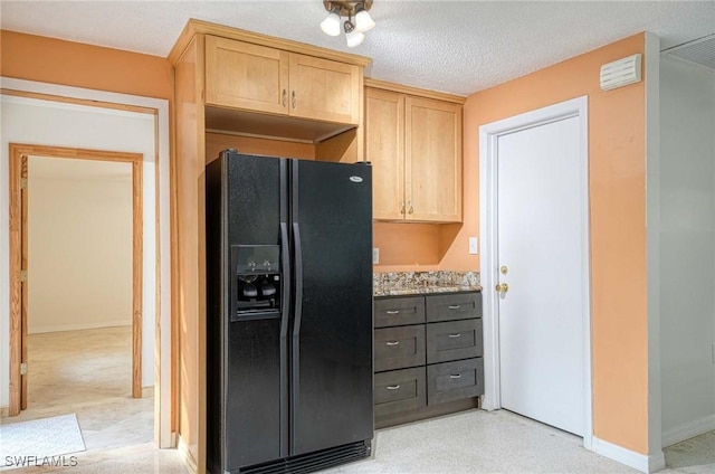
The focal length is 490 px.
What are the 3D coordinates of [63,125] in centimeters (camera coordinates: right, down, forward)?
(-232, -88, 383)

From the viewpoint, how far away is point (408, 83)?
3.52 metres

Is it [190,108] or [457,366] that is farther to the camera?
[457,366]

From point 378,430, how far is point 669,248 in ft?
7.07

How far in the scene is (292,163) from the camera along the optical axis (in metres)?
2.53

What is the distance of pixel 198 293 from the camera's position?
8.35 ft

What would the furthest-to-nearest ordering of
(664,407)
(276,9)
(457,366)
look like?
(457,366), (664,407), (276,9)

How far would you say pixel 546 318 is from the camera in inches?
129

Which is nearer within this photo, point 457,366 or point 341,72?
point 341,72

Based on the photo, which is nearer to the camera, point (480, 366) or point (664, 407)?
point (664, 407)

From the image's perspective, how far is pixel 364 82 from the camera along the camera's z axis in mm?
3400

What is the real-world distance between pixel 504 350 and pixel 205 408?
85.1 inches

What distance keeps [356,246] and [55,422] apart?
2555 mm

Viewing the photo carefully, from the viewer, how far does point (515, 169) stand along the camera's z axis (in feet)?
11.5

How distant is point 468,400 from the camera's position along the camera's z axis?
364cm

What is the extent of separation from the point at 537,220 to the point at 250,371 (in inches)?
84.4

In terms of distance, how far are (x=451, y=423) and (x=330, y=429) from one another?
3.62 feet

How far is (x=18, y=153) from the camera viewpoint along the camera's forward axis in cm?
364

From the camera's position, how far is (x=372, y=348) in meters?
2.77

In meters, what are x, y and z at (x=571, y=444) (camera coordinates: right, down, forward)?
(1.30, 1.26, 2.96)

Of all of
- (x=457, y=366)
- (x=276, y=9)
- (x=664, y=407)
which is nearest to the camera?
(x=276, y=9)

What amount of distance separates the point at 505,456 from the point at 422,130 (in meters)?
2.28

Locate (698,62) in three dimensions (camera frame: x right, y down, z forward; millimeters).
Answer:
(2163, -1108, 3080)
